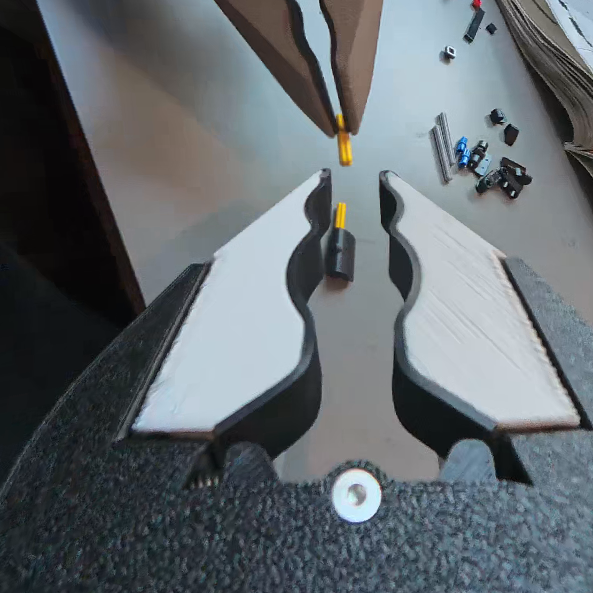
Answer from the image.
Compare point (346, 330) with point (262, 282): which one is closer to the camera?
Point (262, 282).

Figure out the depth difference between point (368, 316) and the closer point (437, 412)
About 0.140 meters.

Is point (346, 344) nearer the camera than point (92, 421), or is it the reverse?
Point (92, 421).

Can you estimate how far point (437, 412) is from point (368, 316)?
About 0.141 meters.

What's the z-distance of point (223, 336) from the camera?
About 0.082 meters.

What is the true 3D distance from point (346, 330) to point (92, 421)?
About 0.143 meters.

